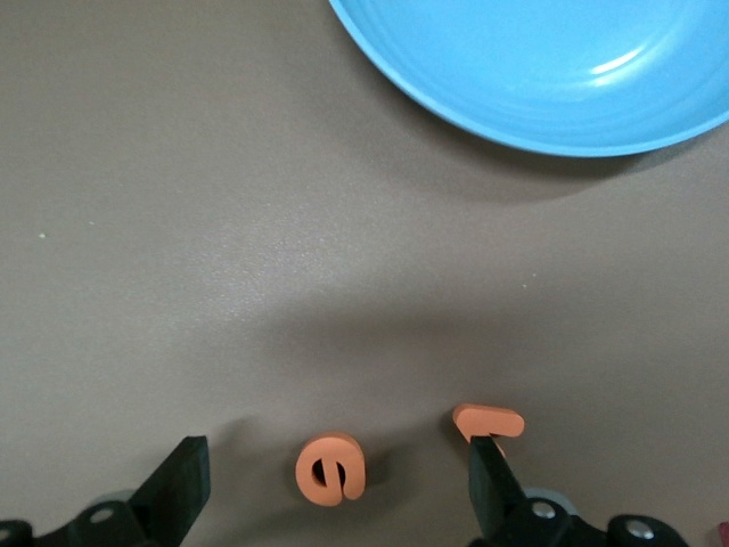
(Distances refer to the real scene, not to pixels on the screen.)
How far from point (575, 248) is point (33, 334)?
0.21 metres

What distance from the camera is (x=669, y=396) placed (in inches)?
6.84

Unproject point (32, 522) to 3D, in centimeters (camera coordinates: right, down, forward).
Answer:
(-12.6, 9.2, 16.5)

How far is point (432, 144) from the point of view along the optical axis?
0.575 feet

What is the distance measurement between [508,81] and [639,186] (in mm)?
68

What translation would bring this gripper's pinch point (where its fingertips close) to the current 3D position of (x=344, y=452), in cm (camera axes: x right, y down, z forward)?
(0.2, 0.2, -0.1)

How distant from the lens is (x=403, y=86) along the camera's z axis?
5.87 inches

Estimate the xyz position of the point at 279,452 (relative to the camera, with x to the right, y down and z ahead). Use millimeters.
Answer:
(-34, 67, 169)

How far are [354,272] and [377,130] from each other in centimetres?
5.7

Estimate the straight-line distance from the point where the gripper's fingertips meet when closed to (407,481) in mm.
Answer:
31

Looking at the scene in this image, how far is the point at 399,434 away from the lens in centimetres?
17.1

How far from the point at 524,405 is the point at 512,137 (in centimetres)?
10.1

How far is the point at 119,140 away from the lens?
17.1cm

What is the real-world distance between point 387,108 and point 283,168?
4.8 centimetres

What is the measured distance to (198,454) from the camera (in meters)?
0.14

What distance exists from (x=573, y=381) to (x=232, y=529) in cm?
14.4

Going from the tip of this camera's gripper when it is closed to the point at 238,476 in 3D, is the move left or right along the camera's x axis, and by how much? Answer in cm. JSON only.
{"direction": "left", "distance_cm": 3.9}

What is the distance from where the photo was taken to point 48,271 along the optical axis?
0.554 ft

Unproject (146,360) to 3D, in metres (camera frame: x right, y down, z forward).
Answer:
(-0.085, 0.032, 0.169)

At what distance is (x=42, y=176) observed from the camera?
0.17 meters

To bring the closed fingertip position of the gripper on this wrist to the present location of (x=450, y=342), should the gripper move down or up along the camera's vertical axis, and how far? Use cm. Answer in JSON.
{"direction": "up", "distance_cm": 3.7}

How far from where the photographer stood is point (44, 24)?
0.565ft
